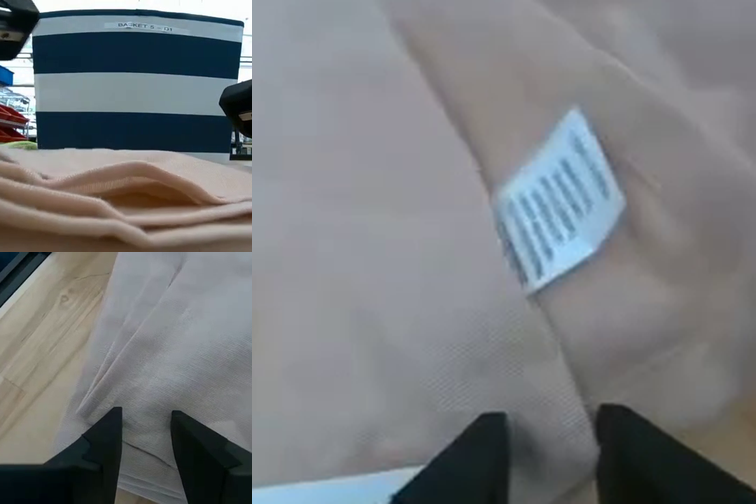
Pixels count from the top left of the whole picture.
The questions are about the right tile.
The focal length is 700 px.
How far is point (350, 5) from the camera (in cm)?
15.0
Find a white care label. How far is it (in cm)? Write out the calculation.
Position in the image: (558, 197)
Edges: (500, 236), (608, 166)
Apparent span = √((608 − 500)² + (236 − 166)²) = 129 px
Physical span ≈ 2.3 cm
Depth = focal length × physical span ÷ apparent span = 700 × 2.3 ÷ 129 = 12.5 cm
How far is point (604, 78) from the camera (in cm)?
12.7
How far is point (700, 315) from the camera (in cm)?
11.7
